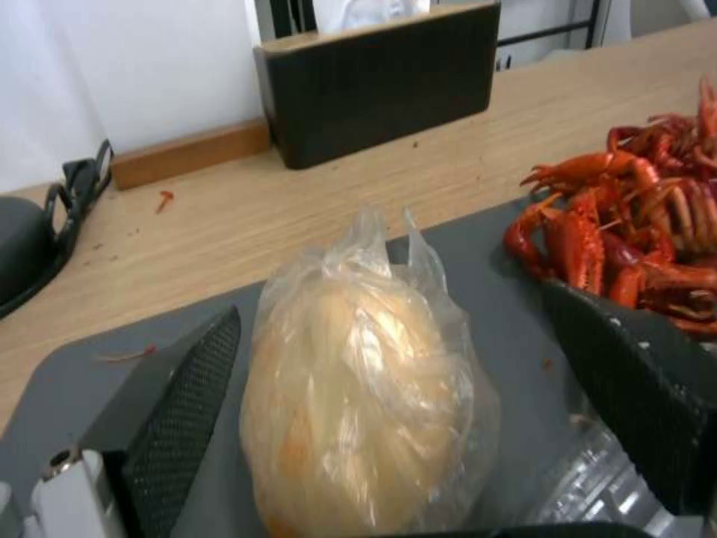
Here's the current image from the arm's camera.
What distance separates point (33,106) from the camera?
About 34.4 centimeters.
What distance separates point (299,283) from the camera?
About 12.0 centimeters.
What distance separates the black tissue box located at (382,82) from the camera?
About 32.5 centimeters.
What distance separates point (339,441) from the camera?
About 9.6 centimeters.
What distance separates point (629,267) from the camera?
About 16.0 centimeters.
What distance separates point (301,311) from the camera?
About 11.2 centimeters.
